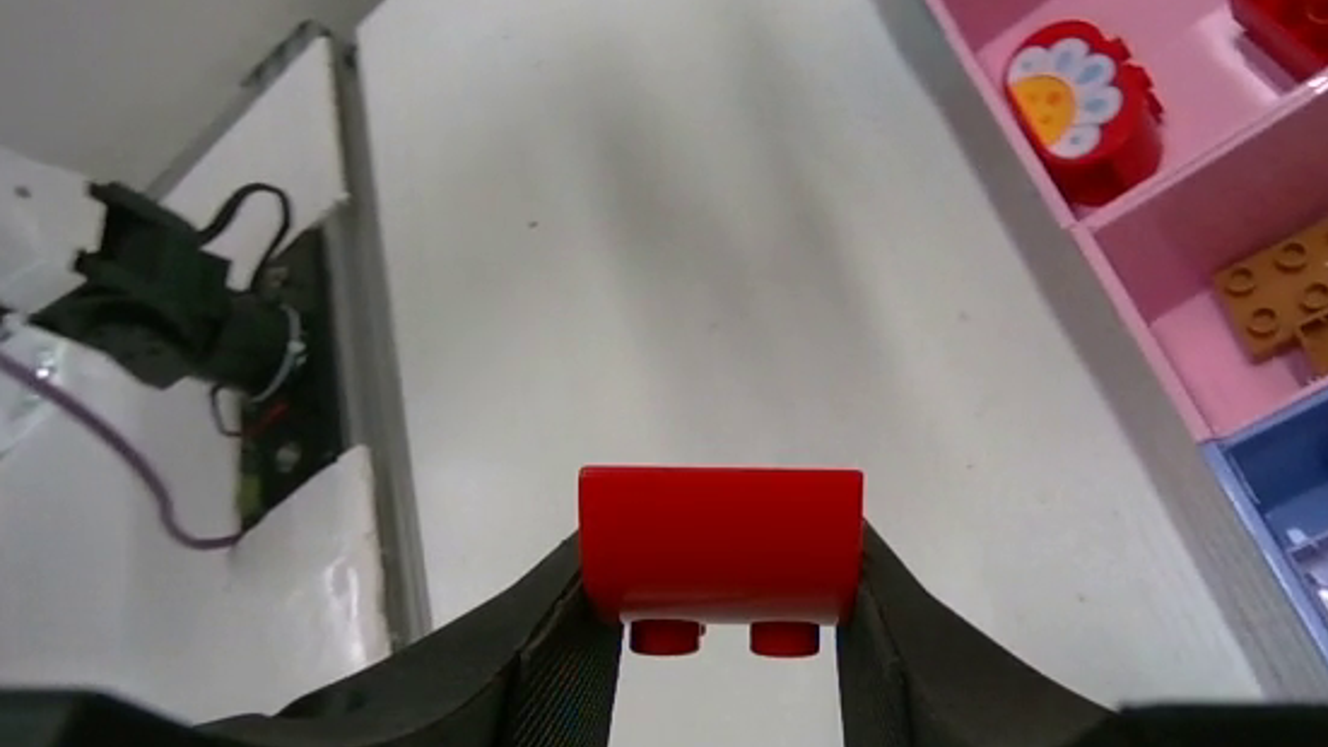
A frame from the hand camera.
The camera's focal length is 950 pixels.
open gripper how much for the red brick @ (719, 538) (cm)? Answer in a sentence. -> The red brick @ (719, 538) measures 1.8 cm across.
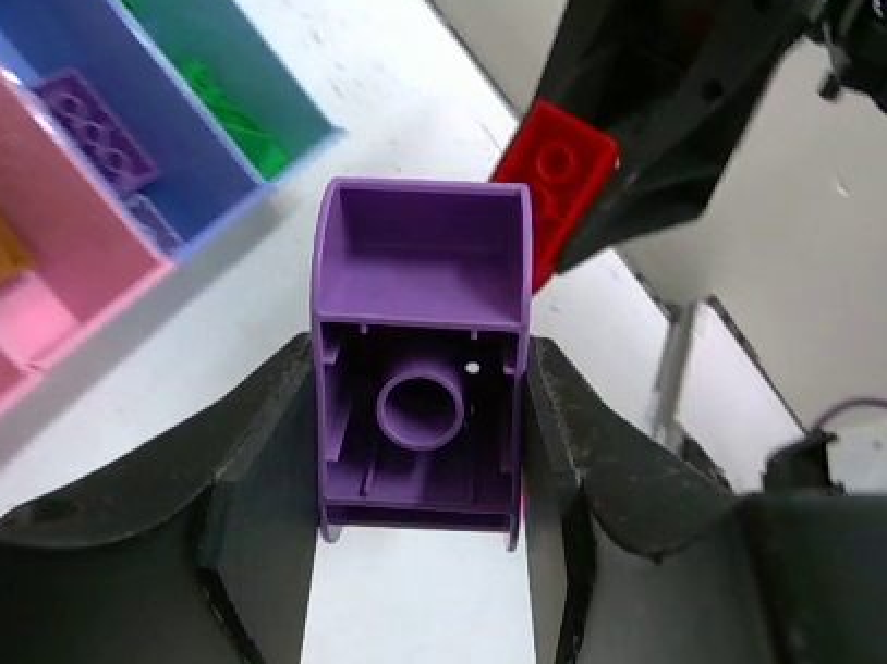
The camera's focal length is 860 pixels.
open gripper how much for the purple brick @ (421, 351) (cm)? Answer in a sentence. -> The purple brick @ (421, 351) measures 3.2 cm across.
